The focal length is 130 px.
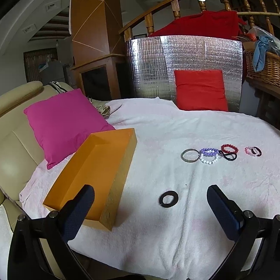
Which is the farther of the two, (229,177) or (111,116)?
(111,116)

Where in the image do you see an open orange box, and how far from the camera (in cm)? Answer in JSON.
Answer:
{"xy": [94, 172], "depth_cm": 42.2}

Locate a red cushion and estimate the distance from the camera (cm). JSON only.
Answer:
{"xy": [200, 90], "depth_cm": 87.2}

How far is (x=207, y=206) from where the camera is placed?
253 millimetres

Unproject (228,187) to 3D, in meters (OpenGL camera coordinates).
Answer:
(0.232, -0.123, -0.277)

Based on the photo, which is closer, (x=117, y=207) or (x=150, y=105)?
(x=117, y=207)

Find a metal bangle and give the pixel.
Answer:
[189, 155]

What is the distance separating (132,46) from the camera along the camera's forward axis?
0.97 meters

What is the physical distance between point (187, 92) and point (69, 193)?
3.148 feet

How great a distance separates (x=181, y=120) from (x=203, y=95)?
1.264ft

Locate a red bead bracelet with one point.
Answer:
[229,149]

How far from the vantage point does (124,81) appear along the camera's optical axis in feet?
3.65

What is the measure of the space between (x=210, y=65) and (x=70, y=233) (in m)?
1.24

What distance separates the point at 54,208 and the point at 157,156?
14.95 inches

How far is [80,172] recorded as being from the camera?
0.44 metres

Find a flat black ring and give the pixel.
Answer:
[168, 199]

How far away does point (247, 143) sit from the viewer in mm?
408

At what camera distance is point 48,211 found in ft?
1.03

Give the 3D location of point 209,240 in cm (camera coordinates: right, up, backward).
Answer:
(13.9, -20.4, -18.3)

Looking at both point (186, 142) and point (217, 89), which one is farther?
point (217, 89)

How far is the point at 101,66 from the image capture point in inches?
36.95

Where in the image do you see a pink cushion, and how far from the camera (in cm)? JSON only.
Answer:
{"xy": [65, 122], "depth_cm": 55.1}

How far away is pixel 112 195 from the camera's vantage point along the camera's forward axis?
28.0cm
